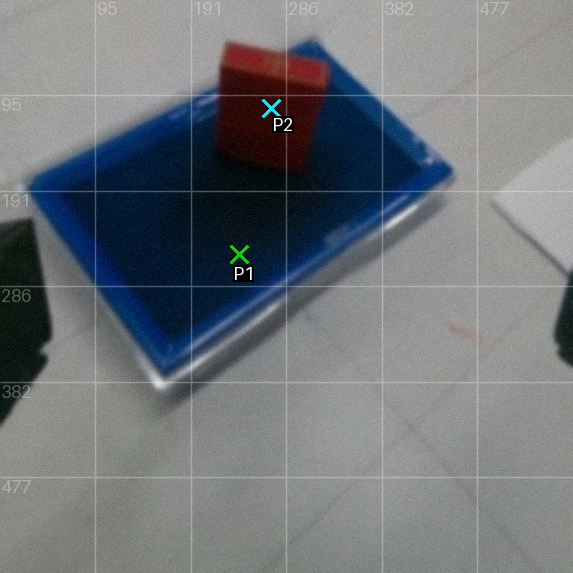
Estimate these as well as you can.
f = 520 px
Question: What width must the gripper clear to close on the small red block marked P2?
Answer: About 32 mm.

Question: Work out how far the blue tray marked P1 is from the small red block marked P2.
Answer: About 48 mm.

